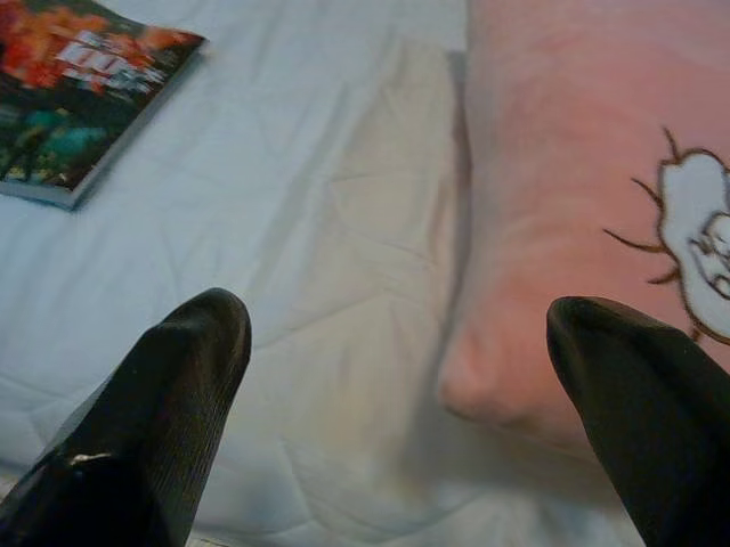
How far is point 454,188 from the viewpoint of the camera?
344mm

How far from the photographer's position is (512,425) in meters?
0.176

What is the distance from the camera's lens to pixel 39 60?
0.338 m

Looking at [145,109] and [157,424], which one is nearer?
[157,424]

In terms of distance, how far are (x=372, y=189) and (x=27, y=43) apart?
0.280 m

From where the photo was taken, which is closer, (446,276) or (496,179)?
(496,179)

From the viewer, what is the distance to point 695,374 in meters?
0.066

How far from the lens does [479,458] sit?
0.813 ft

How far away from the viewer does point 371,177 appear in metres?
0.341

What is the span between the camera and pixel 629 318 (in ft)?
0.269

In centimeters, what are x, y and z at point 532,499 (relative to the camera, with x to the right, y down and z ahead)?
(8.9, 11.9, 24.2)

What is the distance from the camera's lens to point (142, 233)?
0.279m

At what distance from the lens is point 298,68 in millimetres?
405

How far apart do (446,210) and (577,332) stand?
24.6 centimetres

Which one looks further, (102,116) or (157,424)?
(102,116)

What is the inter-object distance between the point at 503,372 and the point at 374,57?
36.3 centimetres

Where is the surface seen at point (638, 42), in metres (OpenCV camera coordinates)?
(0.147, -0.122, 0.245)

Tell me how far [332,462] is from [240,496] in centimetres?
5.1

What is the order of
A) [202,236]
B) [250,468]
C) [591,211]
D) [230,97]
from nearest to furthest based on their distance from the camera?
[591,211] → [250,468] → [202,236] → [230,97]

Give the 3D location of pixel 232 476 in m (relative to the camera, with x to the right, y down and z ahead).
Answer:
(-0.067, 0.106, 0.241)

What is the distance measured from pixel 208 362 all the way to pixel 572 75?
237 millimetres

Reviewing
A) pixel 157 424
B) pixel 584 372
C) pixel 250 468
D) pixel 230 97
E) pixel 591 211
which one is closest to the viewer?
pixel 157 424

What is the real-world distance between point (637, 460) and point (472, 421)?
0.111m
